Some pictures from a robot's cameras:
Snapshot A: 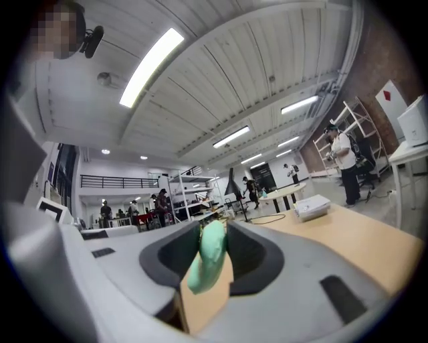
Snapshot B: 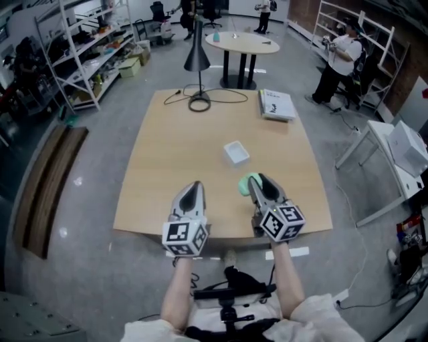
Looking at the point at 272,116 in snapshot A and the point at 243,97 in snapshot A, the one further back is the point at 272,116 in snapshot A.
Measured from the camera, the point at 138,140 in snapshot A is 2.43 meters away.
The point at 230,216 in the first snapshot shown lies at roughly 3.58 meters from the camera.
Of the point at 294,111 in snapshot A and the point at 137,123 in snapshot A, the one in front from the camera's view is the point at 137,123 in snapshot A.
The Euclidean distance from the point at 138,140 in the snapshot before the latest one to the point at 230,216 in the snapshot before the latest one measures 3.99 meters.
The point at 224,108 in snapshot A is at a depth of 2.29 meters.
